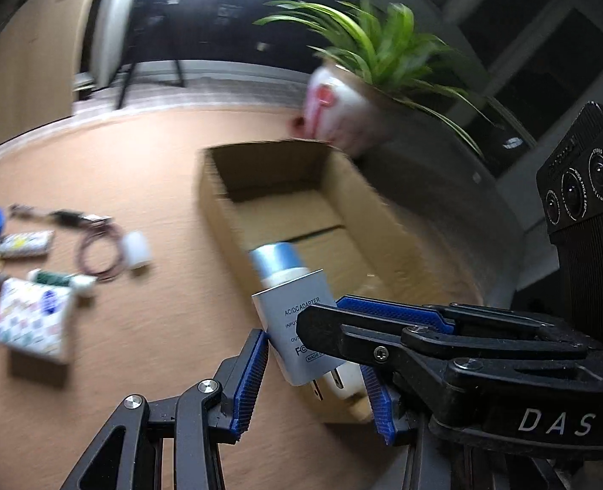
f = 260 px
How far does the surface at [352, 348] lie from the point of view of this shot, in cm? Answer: approx. 8.2 cm
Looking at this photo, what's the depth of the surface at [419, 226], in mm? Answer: approx. 419 mm
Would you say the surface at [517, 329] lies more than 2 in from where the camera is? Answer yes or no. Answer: yes
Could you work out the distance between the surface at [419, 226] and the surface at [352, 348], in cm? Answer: approx. 39.1 cm
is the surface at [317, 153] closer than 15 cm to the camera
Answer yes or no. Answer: no
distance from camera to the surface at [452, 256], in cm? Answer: approx. 41.9 cm
